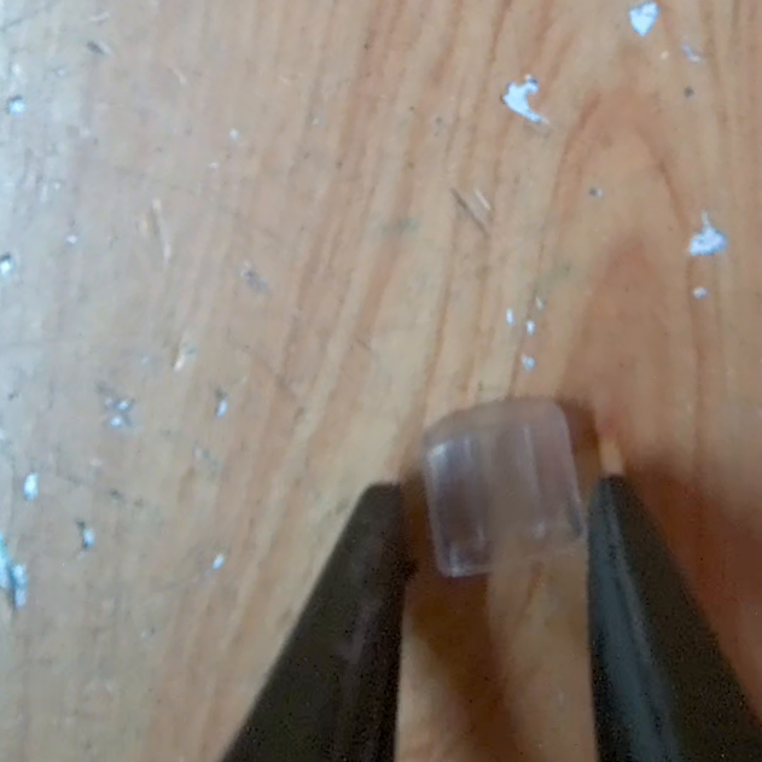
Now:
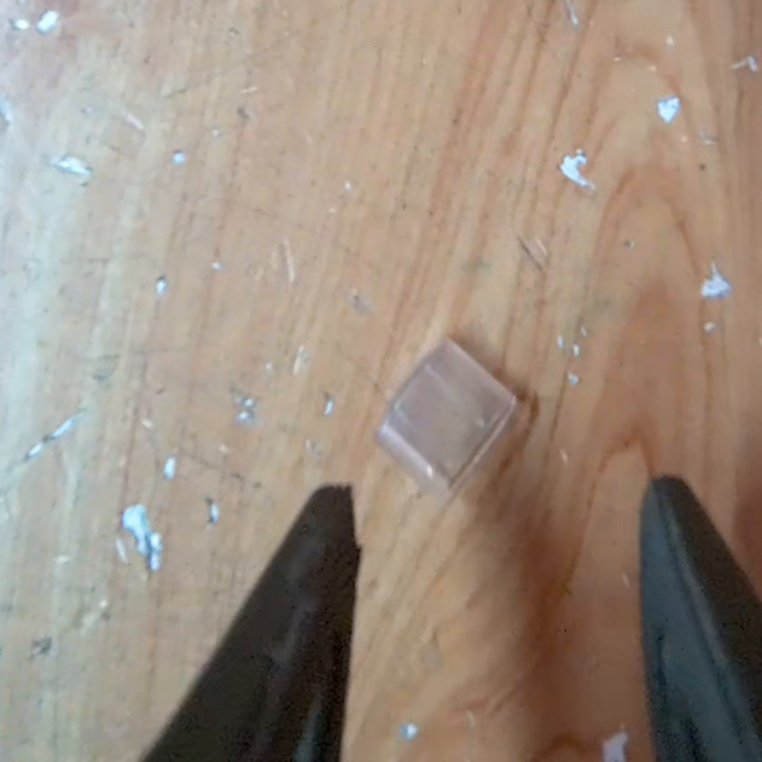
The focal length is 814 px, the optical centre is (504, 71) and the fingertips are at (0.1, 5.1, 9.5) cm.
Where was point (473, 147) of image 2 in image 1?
[392, 78]
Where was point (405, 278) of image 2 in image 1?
[310, 246]
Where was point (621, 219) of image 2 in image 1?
[584, 161]
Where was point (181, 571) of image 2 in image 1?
[52, 607]
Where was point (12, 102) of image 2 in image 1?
out of view
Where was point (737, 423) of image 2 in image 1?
[736, 408]
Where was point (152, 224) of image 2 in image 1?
out of view
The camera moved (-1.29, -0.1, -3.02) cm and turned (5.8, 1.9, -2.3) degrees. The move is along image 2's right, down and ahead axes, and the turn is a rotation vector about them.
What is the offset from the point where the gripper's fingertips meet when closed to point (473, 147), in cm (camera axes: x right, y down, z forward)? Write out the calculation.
Match in image 1: (392, 78)
Lens distortion: small
Without the rotation = (392, 78) rotated by (-5.8, -1.9, 2.3) degrees = (362, 156)
Disparity in x = 362 - 473 = -111 px
Pixels from centre = 362 - 504 = -142 px
Depth = (focal length × move right - pixels from centre × move ahead) / disparity = (814 × (-1.29) - (-142) × (-3.02)) / (-111) = (-1050.06 - 428.84) / (-111) = -1478.9 / (-111) = 13.3 cm
Right of the camera = (x - centre x) × depth / focal length = (473 - 504) × 13.3 / 814 = -0.5 cm
Down from the camera = (y - centre y) × depth / focal length = (147 - 71) × 13.3 / 814 = 1.2 cm
From the fingertips = (right, down, depth) - fingertips = (-0.5, 1.2, 13.3) - (0.1, 5.1, 9.5) = (-0.6, -3.9, 3.8) cm
Between the fingers? no
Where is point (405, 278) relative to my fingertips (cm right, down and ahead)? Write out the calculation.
Match in image 1: (310, 246)
Lens distortion: small
Without the rotation = (310, 246) rotated by (-5.8, -1.9, 2.3) degrees = (267, 328)
Disparity in x = 267 - 405 = -138 px
Pixels from centre = 267 - 504 = -237 px
Depth = (focal length × move right - pixels from centre × move ahead) / disparity = (814 × (-1.29) - (-237) × (-3.02)) / (-138) = (-1050.06 - 715.74) / (-138) = -1765.8 / (-138) = 12.8 cm
Right of the camera ≈ -1.6 cm
Down from the camera ≈ 3.0 cm
From the fingertips = (right, down, depth) - fingertips = (-1.6, 3.0, 12.8) - (0.1, 5.1, 9.5) = (-1.7, -2.1, 3.3) cm
Between the fingers? no
